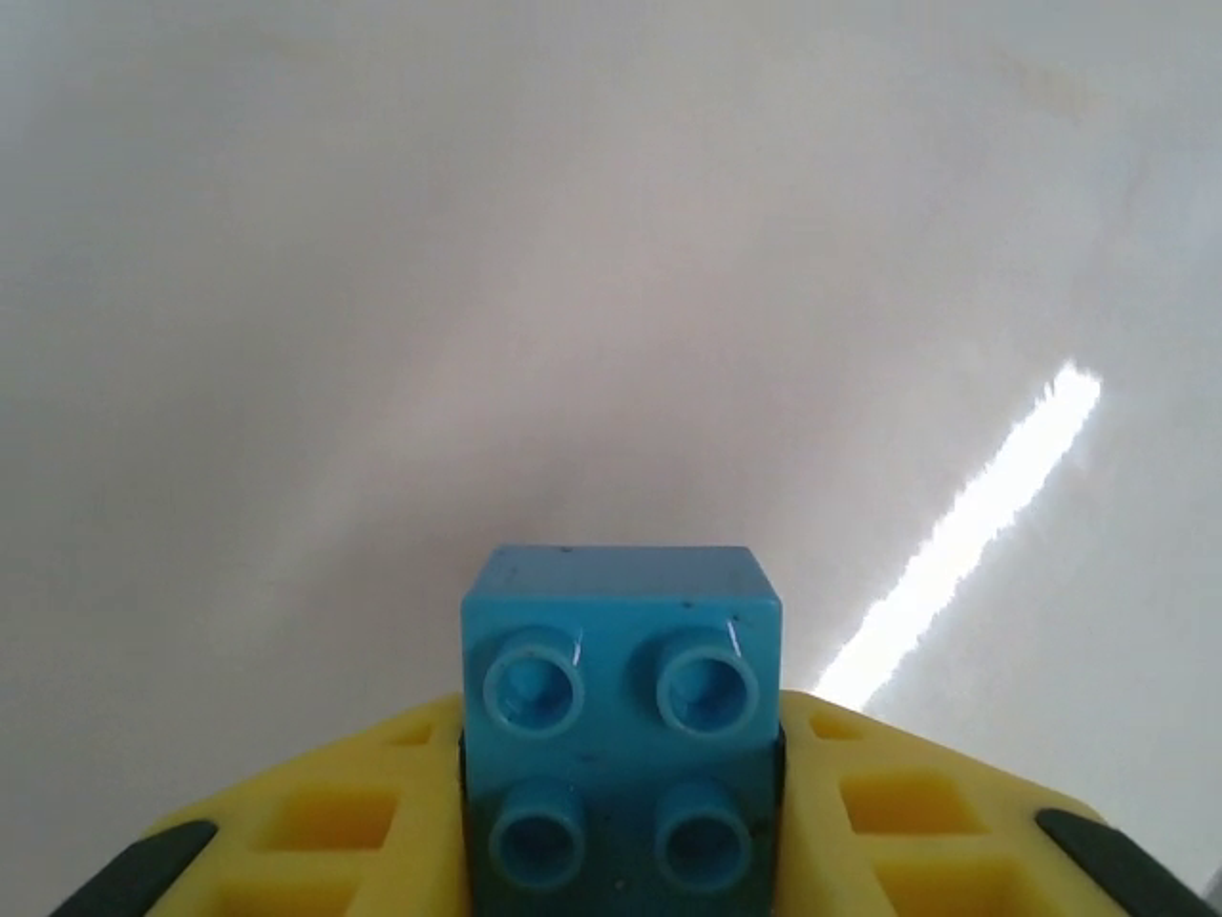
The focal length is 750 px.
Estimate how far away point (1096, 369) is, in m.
0.143
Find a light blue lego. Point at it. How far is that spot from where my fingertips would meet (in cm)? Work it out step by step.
Where the fingertips would meet: at (624, 736), depth ≈ 9.4 cm
Light blue lego: at (621, 667), depth ≈ 7.2 cm
Ahead = object depth − fingertip depth = 7.2 − 9.4 = -2.2 cm
Right of the fingertips ≈ -0.1 cm
Down from the fingertips ≈ -1.5 cm
Distance = √(ahead² + right² + down²) = √((-2.2)² + (-0.1)² + (-1.5)²) = 2.7 cm
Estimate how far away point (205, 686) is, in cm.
14.3
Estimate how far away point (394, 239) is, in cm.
14.4
